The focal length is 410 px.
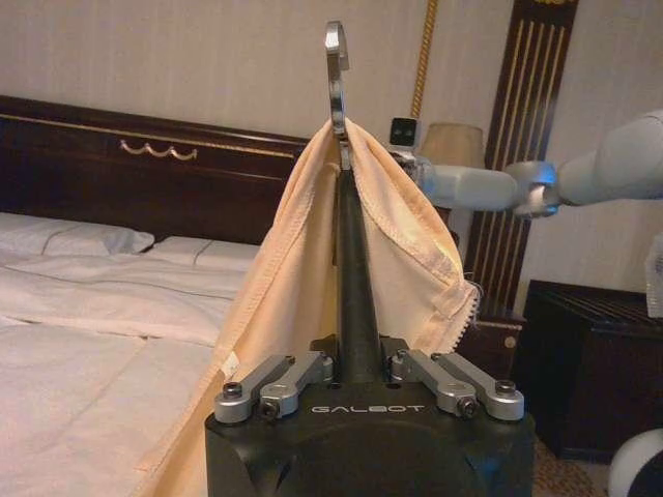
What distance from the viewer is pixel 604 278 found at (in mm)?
2140

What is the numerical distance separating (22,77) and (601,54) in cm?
272.1

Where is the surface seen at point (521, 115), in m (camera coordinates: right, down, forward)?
(0.916, -0.677, 1.976)

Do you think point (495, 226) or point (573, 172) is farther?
point (495, 226)

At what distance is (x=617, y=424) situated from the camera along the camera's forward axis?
1702 millimetres

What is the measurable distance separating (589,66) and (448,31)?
0.73 metres

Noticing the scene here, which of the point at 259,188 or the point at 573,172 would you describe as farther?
the point at 259,188

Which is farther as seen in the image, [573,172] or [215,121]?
[215,121]

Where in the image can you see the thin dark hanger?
(350,258)

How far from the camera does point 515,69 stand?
1.94 m

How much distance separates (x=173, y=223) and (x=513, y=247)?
1673 mm

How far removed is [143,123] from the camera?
1.84 m

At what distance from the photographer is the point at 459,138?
167.4 cm

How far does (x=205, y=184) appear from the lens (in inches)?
75.01

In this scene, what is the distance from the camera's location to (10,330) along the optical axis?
2.753ft

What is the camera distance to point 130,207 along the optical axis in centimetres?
190.4

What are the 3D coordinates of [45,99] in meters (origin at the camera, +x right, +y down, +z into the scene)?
(-1.321, -0.707, 1.851)

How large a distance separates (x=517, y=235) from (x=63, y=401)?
1976 millimetres
